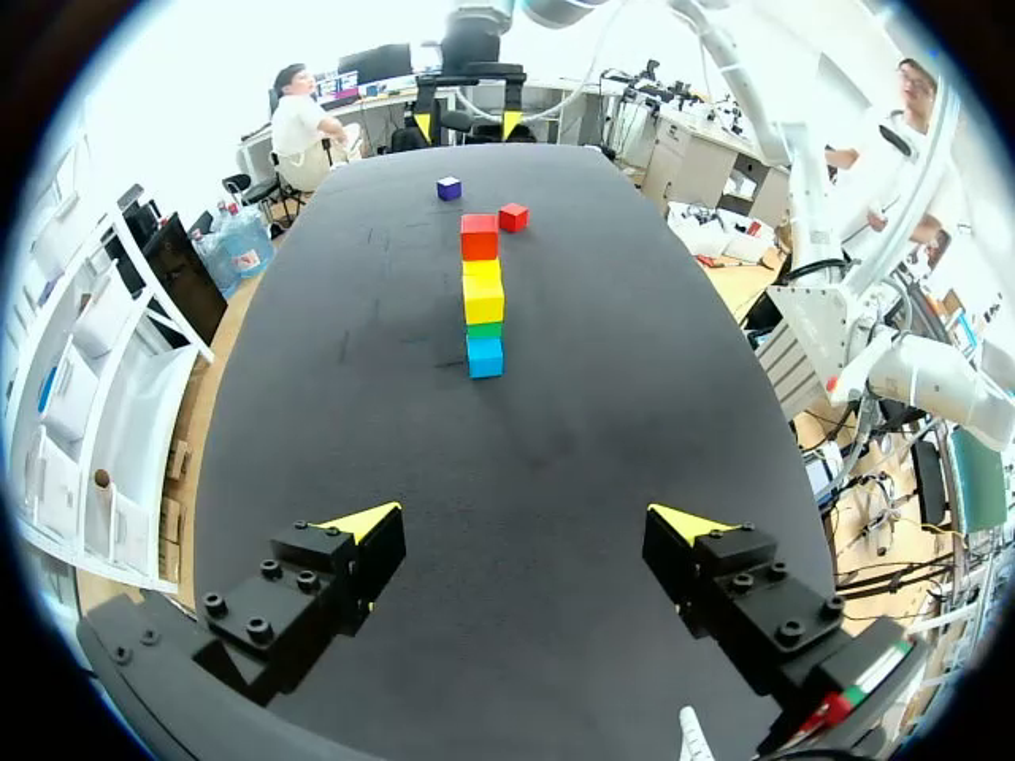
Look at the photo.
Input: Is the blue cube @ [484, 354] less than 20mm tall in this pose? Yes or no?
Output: No.
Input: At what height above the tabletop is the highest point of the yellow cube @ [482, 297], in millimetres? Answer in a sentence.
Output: Its top is 89mm up.
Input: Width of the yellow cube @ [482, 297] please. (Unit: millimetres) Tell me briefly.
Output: Around 31mm across.
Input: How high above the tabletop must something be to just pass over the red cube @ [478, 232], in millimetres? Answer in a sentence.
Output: Its top is 120mm up.
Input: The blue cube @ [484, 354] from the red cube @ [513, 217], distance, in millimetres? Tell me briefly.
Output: 250mm or so.
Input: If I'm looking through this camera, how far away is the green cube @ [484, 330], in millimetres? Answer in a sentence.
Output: It's 289mm away.
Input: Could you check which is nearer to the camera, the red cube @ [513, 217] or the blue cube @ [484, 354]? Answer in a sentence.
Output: The blue cube is in front.
